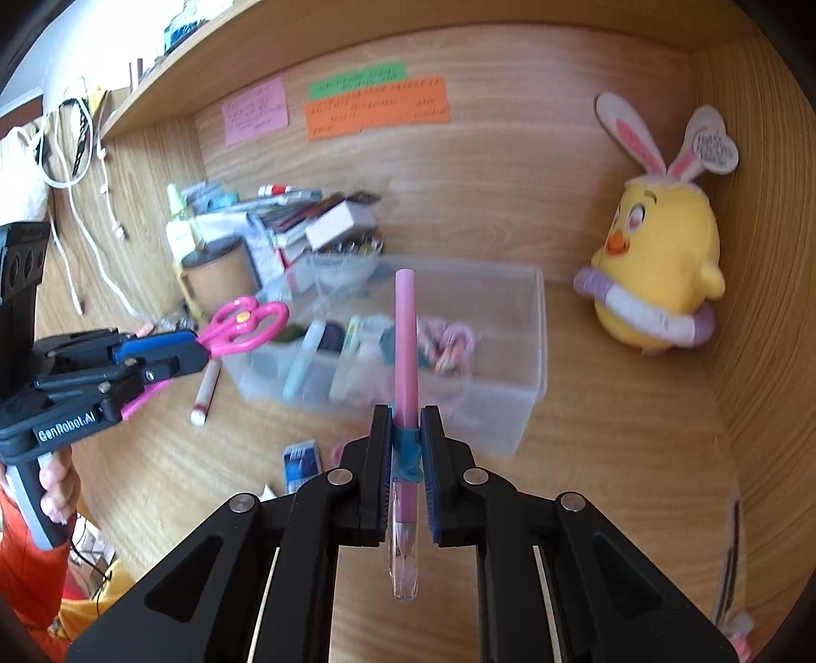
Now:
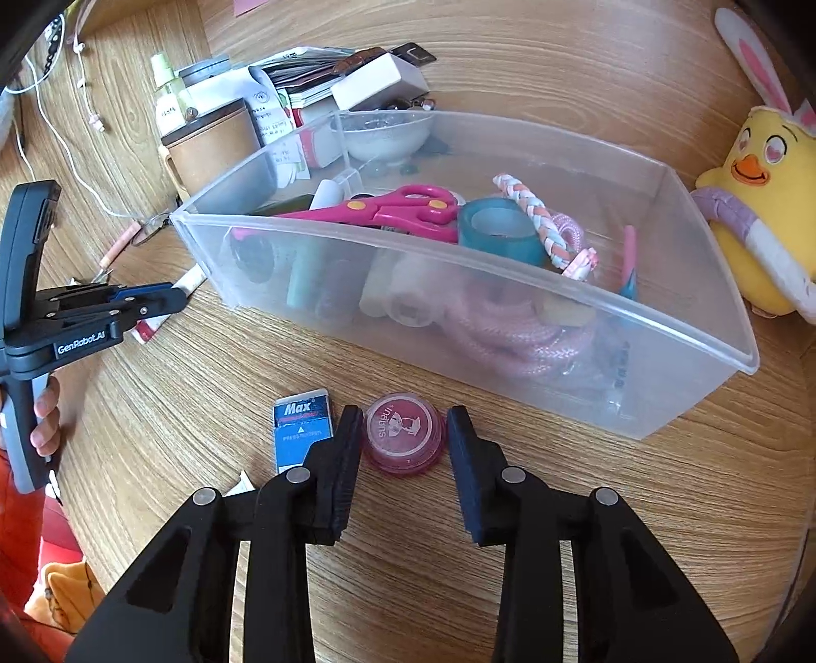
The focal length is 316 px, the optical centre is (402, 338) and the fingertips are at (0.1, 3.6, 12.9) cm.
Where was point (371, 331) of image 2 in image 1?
[338, 409]
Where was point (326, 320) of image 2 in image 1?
[311, 403]
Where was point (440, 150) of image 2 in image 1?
[386, 276]
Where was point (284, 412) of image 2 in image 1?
[290, 457]
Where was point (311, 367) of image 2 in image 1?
[304, 431]
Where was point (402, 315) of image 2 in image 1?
[354, 399]
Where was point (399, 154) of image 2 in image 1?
[356, 281]
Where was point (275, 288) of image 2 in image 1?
[279, 384]
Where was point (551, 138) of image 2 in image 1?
[452, 268]
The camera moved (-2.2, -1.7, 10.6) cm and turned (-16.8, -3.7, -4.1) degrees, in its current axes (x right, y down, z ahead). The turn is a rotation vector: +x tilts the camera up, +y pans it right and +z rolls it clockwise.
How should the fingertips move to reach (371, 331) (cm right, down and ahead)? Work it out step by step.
Same point in image 1: (338, 409)
Lens distortion: too large to triangulate
Depth by eye ≈ 13.8 cm
Right of the camera = (x − centre x) × depth ÷ focal length = (371 − 402) × 13.8 ÷ 316 = -1.4 cm
Down from the camera = (y − centre y) × depth ÷ focal length = (331 − 338) × 13.8 ÷ 316 = -0.3 cm
From the fingertips = (right, down, depth) − fingertips = (-1.4, -0.3, 13.8) − (0.1, 3.6, 12.9) = (-1.5, -3.9, 0.9) cm
Between the fingers? no
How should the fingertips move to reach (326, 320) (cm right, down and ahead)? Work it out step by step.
Same point in image 1: (311, 403)
Lens distortion: too large to triangulate
Depth by eye ≈ 14.9 cm
Right of the camera = (x − centre x) × depth ÷ focal length = (326 − 402) × 14.9 ÷ 316 = -3.6 cm
Down from the camera = (y − centre y) × depth ÷ focal length = (320 − 338) × 14.9 ÷ 316 = -0.8 cm
From the fingertips = (right, down, depth) − fingertips = (-3.6, -0.8, 14.9) − (0.1, 3.6, 12.9) = (-3.7, -4.4, 2.0) cm
Between the fingers? no
